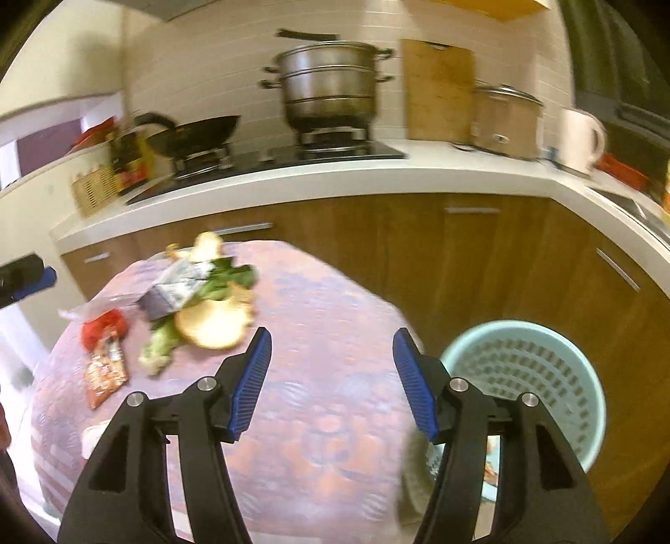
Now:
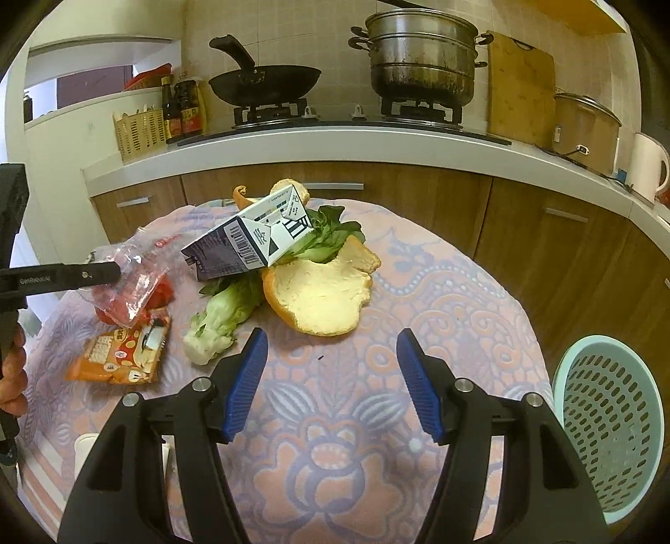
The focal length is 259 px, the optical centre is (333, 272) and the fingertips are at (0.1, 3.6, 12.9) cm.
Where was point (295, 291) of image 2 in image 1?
[199, 322]
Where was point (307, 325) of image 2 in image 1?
[206, 343]
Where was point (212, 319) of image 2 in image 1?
[155, 346]
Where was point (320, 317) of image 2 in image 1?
[215, 337]
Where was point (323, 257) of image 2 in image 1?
[219, 296]
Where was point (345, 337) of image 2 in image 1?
[233, 348]
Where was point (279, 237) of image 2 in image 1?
[183, 291]
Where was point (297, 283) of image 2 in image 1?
[202, 316]
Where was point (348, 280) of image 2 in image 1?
[233, 310]
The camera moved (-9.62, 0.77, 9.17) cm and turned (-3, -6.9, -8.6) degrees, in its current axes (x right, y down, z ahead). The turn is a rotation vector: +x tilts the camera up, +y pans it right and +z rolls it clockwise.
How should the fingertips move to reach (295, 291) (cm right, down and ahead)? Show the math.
Same point in image 1: (199, 322)
Lens distortion: too large to triangulate
Depth by eye: about 20.3 cm
Right of the camera = (x - centre x) * depth / focal length = (295 - 333) * 20.3 / 259 = -3.0 cm
Down from the camera = (y - centre y) * depth / focal length = (291 - 272) * 20.3 / 259 = 1.5 cm
Offset = (right, down, depth) - fingertips = (-3.0, 1.5, 20.3) - (0.1, 3.6, 12.9) = (-3.1, -2.1, 7.4) cm
Would the fingertips close on that exact spot? no
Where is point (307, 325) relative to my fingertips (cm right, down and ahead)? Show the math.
Same point in image 1: (206, 343)
Lens distortion: too large to triangulate
Depth by eye: about 17.5 cm
Right of the camera = (x - centre x) * depth / focal length = (307 - 333) * 17.5 / 259 = -1.8 cm
Down from the camera = (y - centre y) * depth / focal length = (325 - 272) * 17.5 / 259 = 3.6 cm
Offset = (right, down, depth) - fingertips = (-1.8, 3.6, 17.5) - (0.1, 3.6, 12.9) = (-1.9, 0.0, 4.6) cm
Would the fingertips close on that exact spot? no
